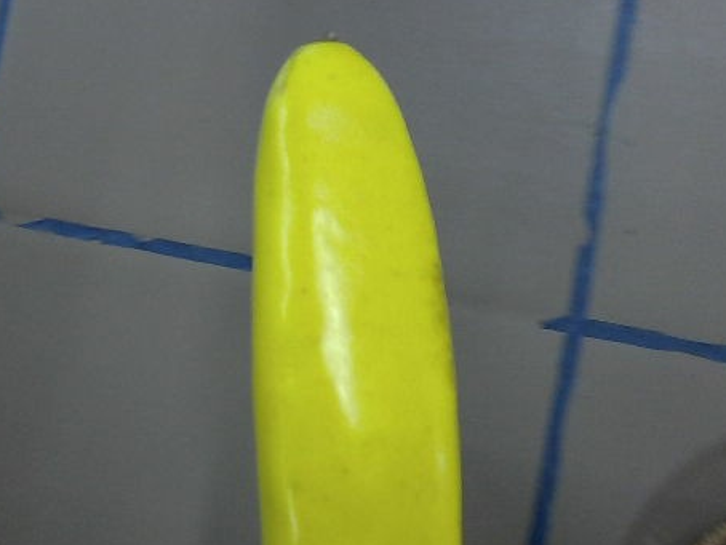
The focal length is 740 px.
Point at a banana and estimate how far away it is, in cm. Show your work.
Position in the image: (322, 280)
Opposite edges: (253, 354), (449, 344)
Size in the image = √((449 − 253)² + (354 − 344)²) = 196 px
Actual size ≈ 3.9 cm
Depth = focal length × actual size / size in the image = 740 × 3.9 / 196 = 14.7 cm
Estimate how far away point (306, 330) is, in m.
0.142
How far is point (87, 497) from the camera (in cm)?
46.9
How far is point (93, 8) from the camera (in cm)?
49.7
